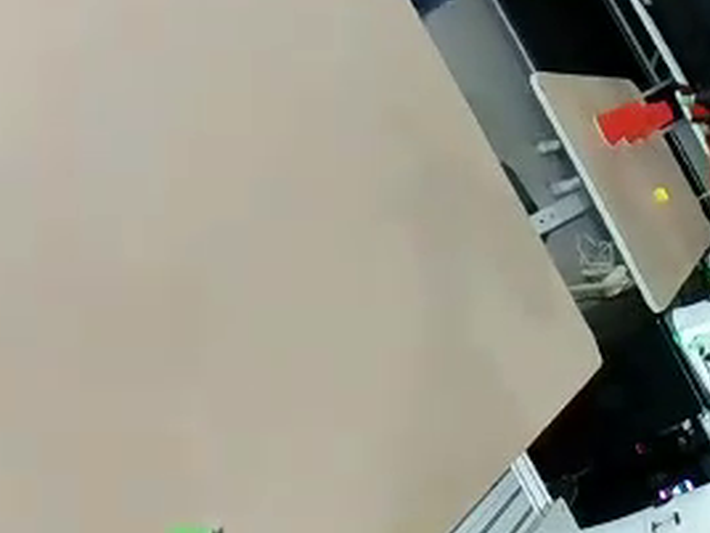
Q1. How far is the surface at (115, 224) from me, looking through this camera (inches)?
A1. 23.3 inches

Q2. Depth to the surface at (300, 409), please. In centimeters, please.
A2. 65.8 centimeters

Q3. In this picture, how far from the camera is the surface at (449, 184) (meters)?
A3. 1.055 meters

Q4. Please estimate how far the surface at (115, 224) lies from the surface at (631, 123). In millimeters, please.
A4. 2245 millimeters

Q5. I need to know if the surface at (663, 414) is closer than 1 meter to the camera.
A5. nope

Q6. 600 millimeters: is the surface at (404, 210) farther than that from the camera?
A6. yep

